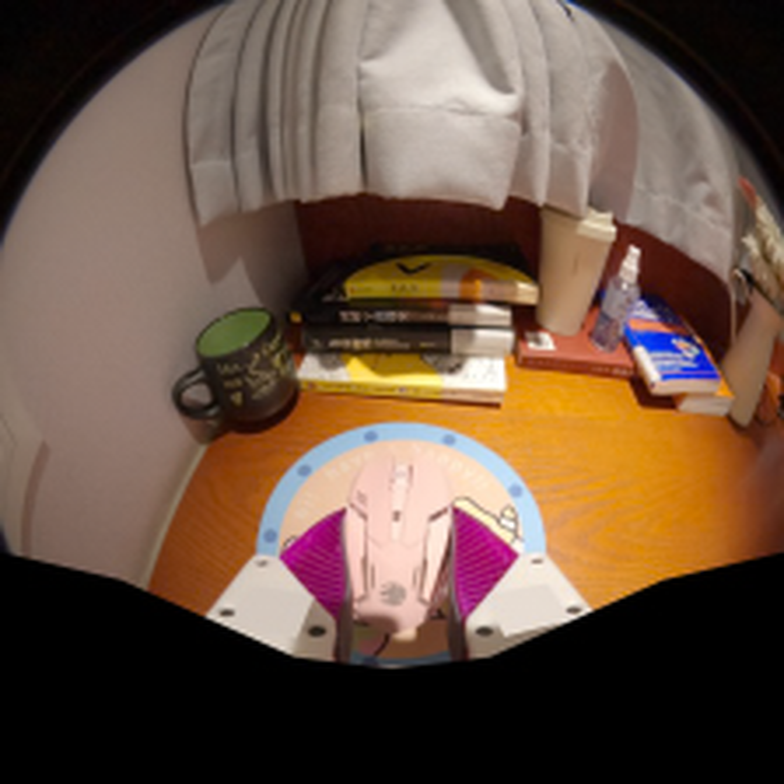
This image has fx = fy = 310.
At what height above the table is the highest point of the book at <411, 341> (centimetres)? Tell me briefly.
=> Its top is 5.5 cm up.
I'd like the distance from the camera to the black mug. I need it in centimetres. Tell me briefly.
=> Its depth is about 23.3 cm.
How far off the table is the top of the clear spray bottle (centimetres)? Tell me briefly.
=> It reaches 15.1 cm.
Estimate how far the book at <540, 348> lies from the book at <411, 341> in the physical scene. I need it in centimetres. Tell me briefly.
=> It's about 14.9 cm.
